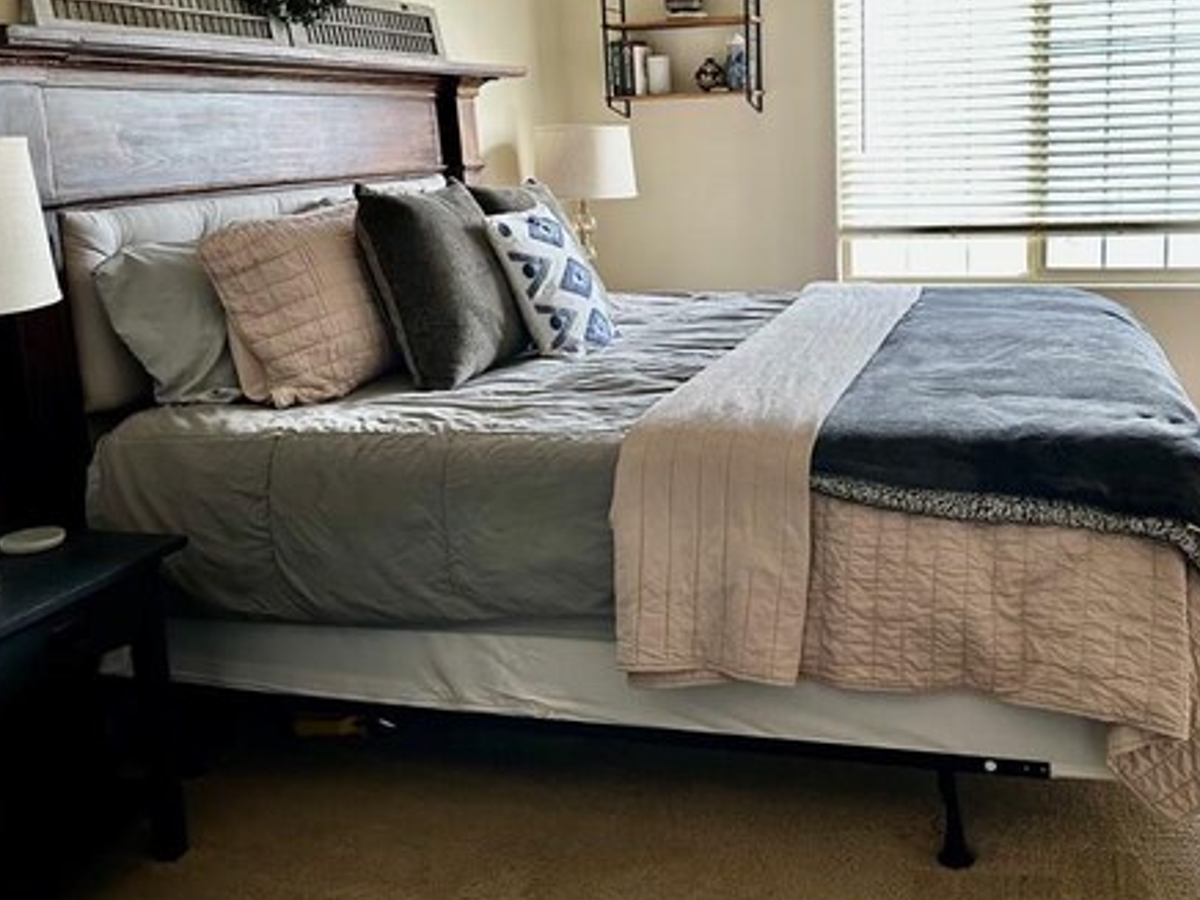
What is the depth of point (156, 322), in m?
2.352
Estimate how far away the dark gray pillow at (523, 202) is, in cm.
314.3
